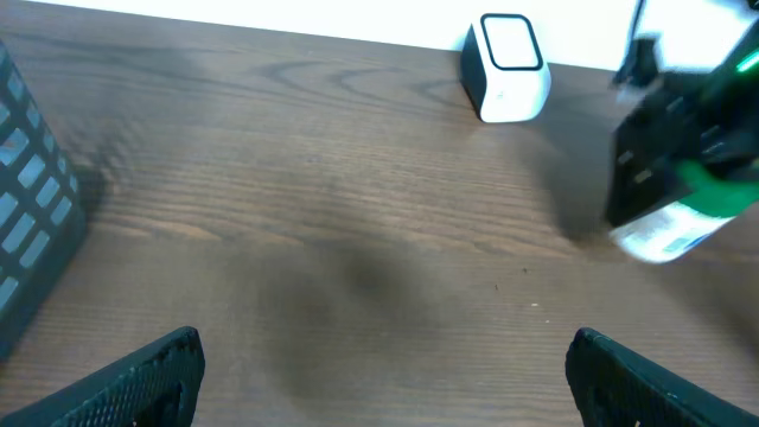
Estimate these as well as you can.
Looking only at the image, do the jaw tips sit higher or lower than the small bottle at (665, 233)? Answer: The jaw tips are lower in the image.
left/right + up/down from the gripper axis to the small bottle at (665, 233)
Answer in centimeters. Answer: It's 21.1 centimeters right and 6.6 centimeters down.
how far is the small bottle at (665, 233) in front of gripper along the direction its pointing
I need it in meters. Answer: 0.180 meters or so.
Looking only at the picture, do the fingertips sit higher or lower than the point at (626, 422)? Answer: The fingertips are higher in the picture.
